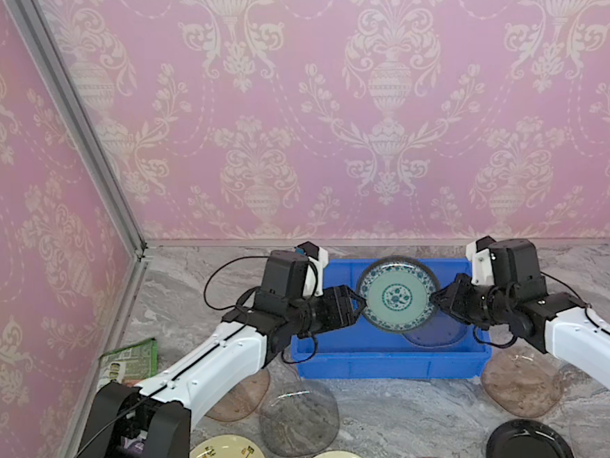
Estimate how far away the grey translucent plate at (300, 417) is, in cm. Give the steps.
Edges: (260, 417), (340, 417)
True size ≈ 14.8 cm
Size in pixels = 340 - 260 = 80 px
Focal length ≈ 520 px
Depth = focal length × true size / size in pixels = 520 × 14.8 / 80 = 96.2 cm
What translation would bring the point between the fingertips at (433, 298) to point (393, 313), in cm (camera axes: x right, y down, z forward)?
-7.1, 2.7, -0.5
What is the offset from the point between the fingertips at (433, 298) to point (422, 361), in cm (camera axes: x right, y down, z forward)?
-1.1, 12.0, 5.8
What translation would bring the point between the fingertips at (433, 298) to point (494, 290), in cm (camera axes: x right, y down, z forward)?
7.5, -1.3, -12.8
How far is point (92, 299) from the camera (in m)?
1.10
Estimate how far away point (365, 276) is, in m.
0.94
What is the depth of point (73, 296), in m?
1.02
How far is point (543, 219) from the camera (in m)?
1.23
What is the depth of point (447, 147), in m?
1.07
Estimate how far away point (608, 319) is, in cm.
109.8
